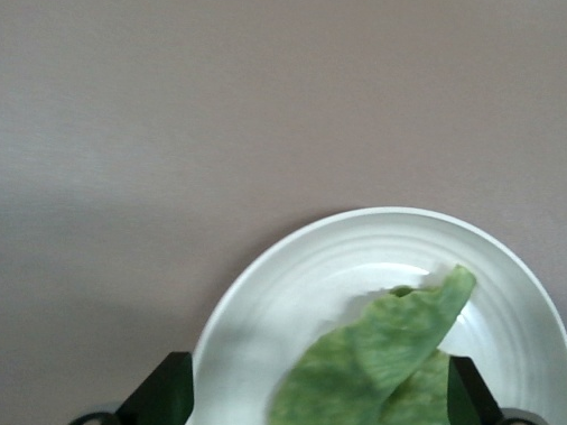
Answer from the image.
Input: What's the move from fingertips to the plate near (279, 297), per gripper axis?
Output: 2.6 cm to the left, 1.3 cm up and 6.2 cm forward
